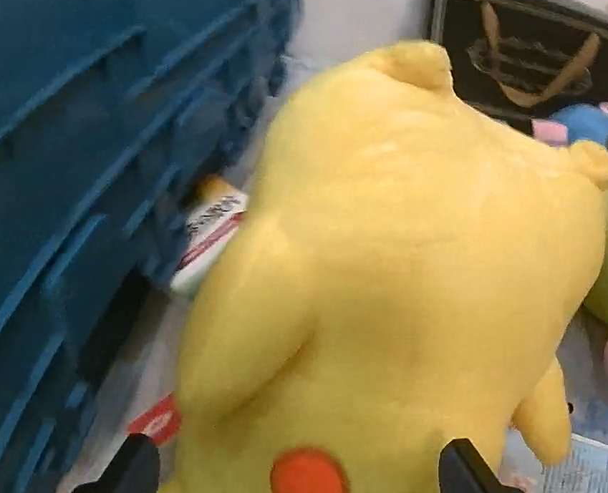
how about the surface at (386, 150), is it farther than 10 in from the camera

no

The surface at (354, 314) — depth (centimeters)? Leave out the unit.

12.1

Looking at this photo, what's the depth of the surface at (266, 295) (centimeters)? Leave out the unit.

11.8

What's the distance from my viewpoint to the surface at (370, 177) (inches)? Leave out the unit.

4.9

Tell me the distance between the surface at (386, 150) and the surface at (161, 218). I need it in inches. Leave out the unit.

5.7

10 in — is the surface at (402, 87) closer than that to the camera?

yes

